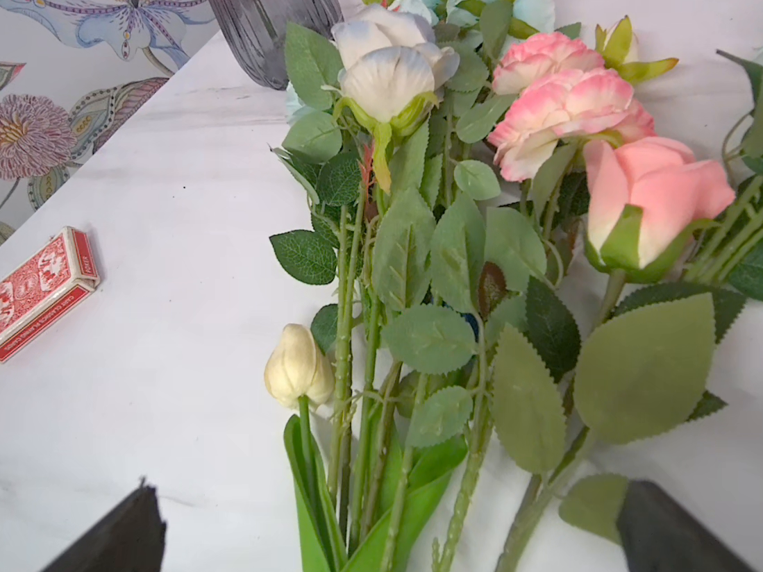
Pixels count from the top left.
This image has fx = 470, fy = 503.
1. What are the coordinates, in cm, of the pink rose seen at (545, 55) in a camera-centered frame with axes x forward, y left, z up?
(25.0, -8.4, 10.1)
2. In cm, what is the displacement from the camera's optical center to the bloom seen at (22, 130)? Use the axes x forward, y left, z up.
(49.2, 38.7, 12.4)
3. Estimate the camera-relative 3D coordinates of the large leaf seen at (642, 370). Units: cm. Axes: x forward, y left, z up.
(19.2, -10.5, -4.4)
